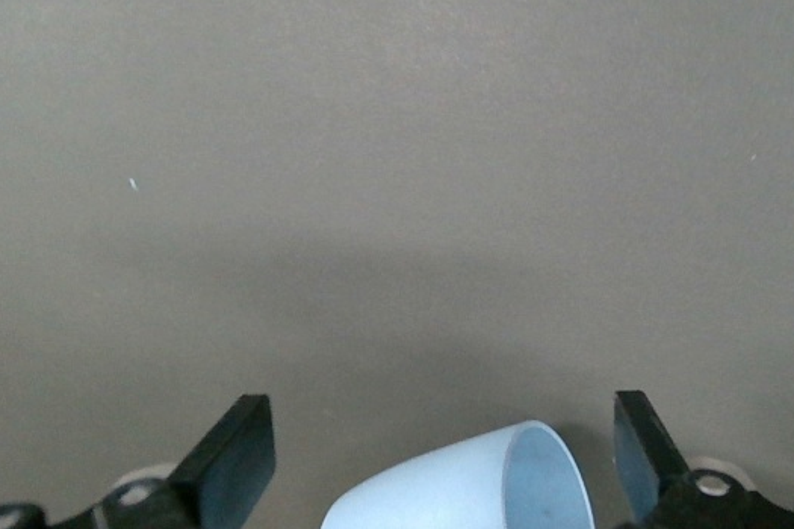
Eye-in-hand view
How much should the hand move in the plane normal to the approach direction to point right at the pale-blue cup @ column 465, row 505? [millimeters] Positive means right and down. 4, 51
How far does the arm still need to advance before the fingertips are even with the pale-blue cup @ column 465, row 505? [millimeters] 46
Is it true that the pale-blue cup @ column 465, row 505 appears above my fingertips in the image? No
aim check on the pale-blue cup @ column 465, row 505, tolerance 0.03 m No
